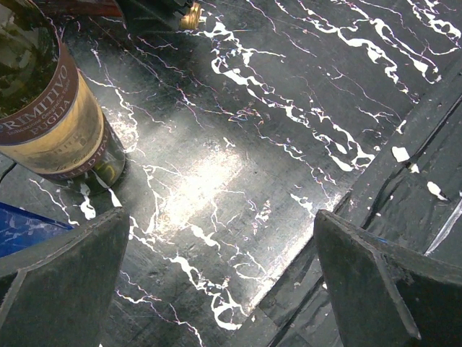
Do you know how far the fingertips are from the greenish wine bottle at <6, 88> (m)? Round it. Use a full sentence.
Right now, the greenish wine bottle at <6, 88> is 0.12 meters from the gripper tips.
